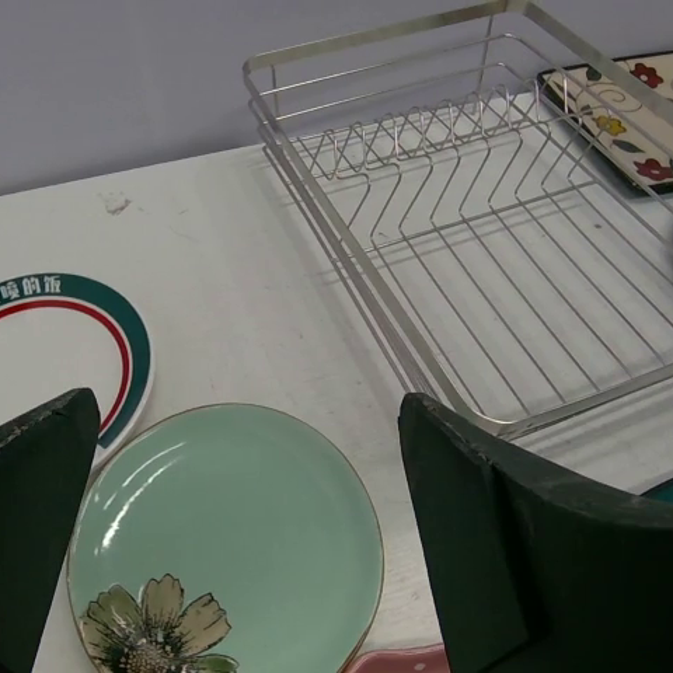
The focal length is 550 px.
* **gripper lateral delta to the white teal-rimmed plate at (10, 352) (m):** left by 0.205
* **axial distance tip to the mint floral plate at (233, 519) (m):** 0.060
* **the white teal-rimmed plate at (10, 352) camera distance (m):** 0.448
